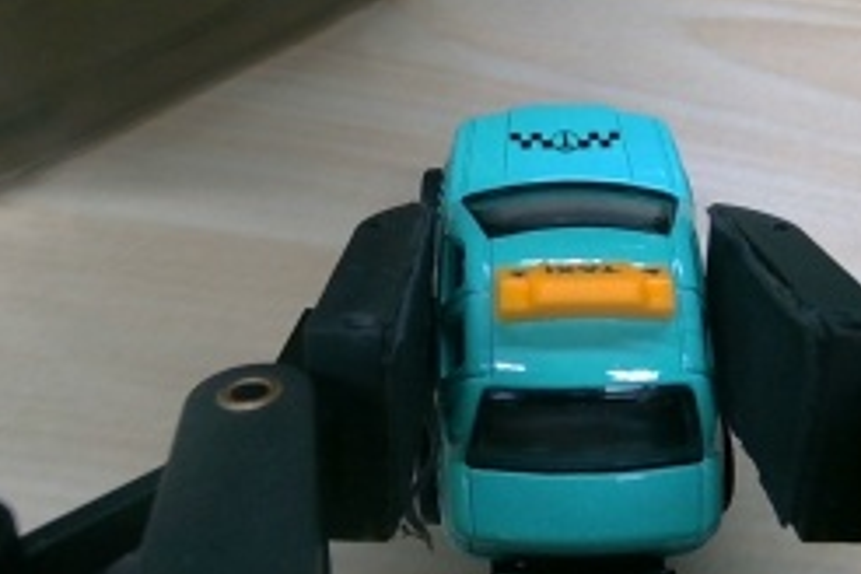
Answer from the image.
I'm curious how wide the turquoise toy taxi at [582, 432] is.
a: 1.8 centimetres
b: 1.1 centimetres
c: 0.7 centimetres
d: 3.0 centimetres
d
Measure longest side of the turquoise toy taxi at [582, 432].
a: 11.7 centimetres
b: 5.5 centimetres
b
How far does the turquoise toy taxi at [582, 432] lie from the point of view of this shot?
a: 8.1 centimetres
b: 3.4 centimetres
c: 5.3 centimetres
a
